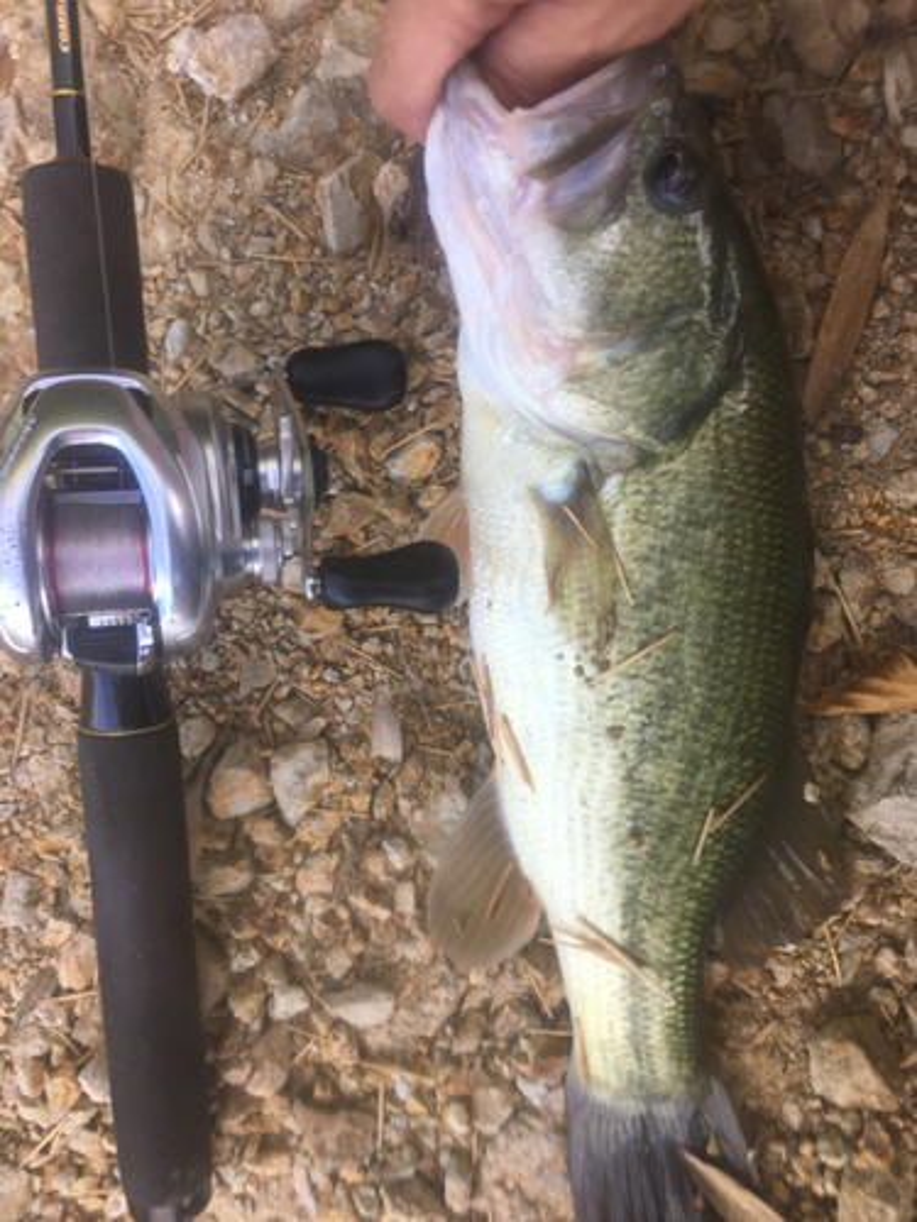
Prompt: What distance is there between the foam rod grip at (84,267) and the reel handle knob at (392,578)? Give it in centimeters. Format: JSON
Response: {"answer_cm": 9.7}

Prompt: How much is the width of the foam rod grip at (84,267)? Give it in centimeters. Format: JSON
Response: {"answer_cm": 2.4}

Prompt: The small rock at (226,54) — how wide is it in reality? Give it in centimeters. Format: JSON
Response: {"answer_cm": 3.1}

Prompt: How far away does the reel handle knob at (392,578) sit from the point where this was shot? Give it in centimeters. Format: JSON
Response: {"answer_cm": 22.4}

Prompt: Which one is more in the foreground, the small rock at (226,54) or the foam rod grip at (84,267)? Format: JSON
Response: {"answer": "foam rod grip"}

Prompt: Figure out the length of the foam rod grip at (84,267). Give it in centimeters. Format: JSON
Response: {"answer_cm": 4.6}

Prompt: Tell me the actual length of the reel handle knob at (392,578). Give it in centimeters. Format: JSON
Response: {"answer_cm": 3.2}

